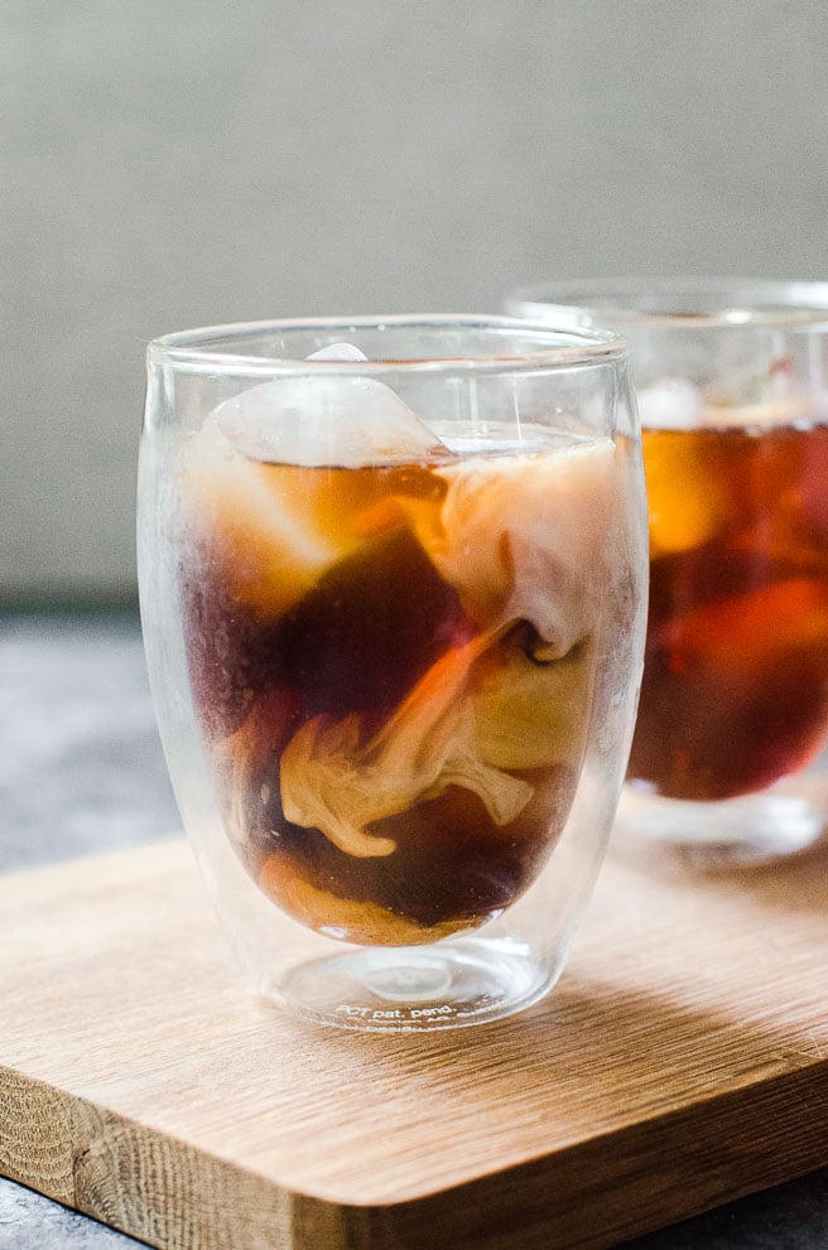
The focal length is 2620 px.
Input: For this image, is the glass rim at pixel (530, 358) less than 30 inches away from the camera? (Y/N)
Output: Y.
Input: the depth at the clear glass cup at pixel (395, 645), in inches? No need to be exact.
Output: Roughly 18 inches.
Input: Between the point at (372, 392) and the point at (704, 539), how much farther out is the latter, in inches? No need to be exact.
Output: Roughly 4 inches.
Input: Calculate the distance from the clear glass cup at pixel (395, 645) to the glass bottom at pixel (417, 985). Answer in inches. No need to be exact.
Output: Roughly 3 inches.
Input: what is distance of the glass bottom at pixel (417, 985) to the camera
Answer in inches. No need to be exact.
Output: Roughly 19 inches.
